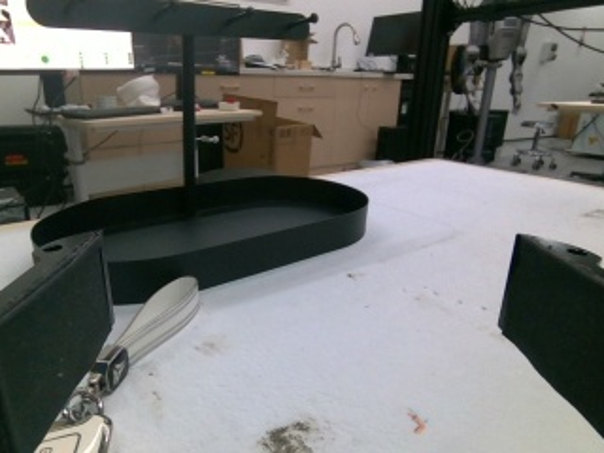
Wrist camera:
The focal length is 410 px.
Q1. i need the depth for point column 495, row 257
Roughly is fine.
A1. about 354 mm

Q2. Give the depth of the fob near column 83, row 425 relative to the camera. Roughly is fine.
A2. about 158 mm

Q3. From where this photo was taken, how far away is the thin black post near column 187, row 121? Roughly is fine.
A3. about 371 mm

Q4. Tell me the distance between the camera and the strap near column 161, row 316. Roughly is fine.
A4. about 228 mm

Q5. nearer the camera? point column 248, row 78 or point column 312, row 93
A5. point column 248, row 78

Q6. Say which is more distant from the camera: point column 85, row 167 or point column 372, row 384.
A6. point column 85, row 167

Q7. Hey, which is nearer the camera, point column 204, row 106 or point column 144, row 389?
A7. point column 144, row 389

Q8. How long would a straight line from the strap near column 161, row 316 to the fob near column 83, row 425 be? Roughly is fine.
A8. about 76 mm

